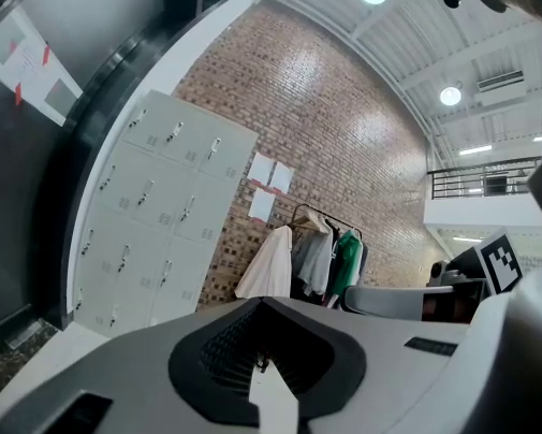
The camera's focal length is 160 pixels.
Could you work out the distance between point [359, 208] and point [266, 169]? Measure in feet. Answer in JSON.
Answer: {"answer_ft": 4.9}
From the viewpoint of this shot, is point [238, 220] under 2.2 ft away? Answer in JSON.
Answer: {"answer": false}
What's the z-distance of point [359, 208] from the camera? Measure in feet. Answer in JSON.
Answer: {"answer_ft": 7.2}
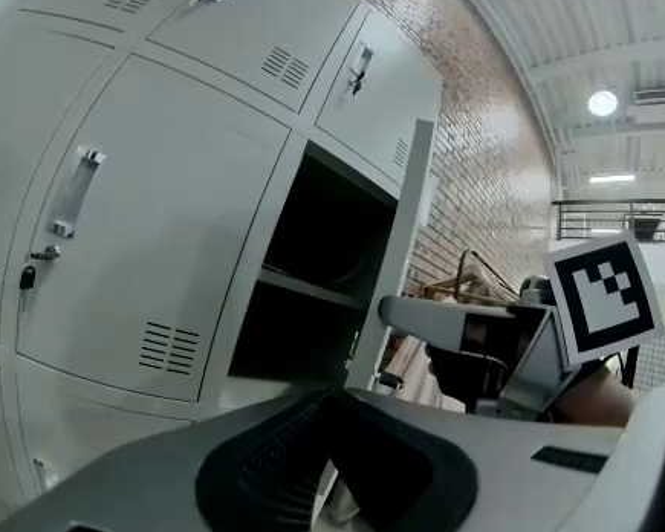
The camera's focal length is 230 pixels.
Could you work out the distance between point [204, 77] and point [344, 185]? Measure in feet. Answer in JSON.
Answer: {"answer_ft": 1.0}
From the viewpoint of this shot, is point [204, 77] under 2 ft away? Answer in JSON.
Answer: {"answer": true}
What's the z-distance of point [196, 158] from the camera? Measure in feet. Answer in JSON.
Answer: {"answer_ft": 0.8}
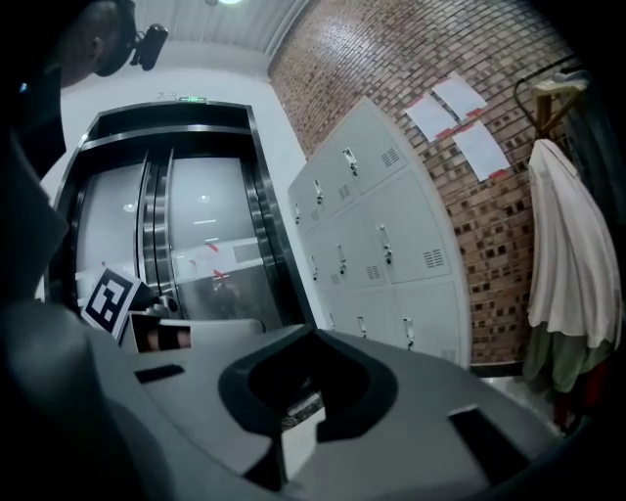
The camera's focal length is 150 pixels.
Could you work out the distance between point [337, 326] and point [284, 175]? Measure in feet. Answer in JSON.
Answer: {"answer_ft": 4.5}
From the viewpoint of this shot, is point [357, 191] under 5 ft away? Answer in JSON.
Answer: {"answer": true}
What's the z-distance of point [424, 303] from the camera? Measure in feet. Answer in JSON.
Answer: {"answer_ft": 1.7}
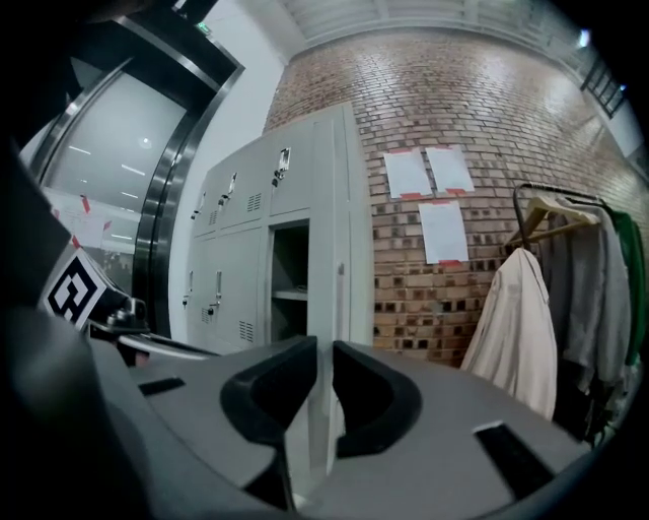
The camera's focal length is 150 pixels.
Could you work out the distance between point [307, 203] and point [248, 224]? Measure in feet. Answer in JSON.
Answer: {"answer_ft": 0.8}
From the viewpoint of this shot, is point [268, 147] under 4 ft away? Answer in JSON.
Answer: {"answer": true}
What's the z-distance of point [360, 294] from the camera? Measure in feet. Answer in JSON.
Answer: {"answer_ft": 1.1}
